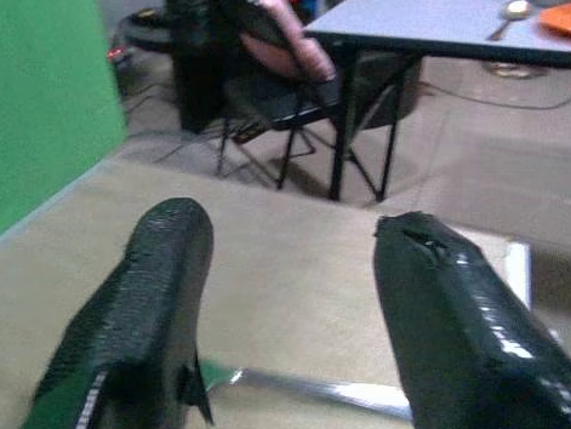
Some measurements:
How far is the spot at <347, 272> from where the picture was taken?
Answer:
0.335 meters
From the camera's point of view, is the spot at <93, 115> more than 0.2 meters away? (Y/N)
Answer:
Y
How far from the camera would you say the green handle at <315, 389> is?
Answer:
0.266 meters
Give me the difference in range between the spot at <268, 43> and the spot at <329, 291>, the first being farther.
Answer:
0.820 meters
